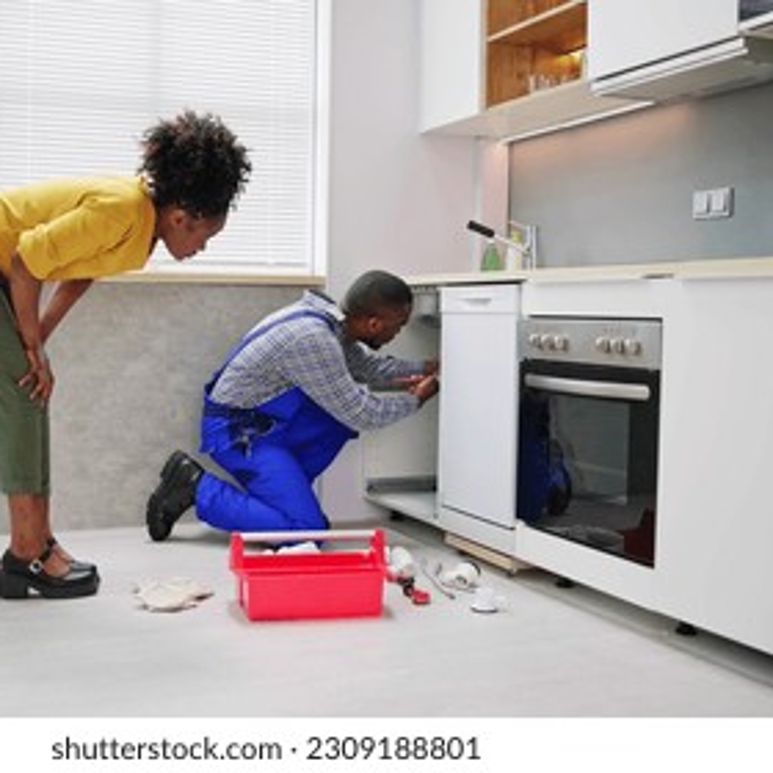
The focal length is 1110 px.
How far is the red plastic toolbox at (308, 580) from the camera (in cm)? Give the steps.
Opposite edges: (230, 572), (388, 567)
Real span ≈ 36.8 cm
Span in pixels = √((388 − 230)² + (572 − 567)²) = 158 px
Depth = focal length × real span ÷ span in pixels = 1110 × 36.8 ÷ 158 = 258.5 cm
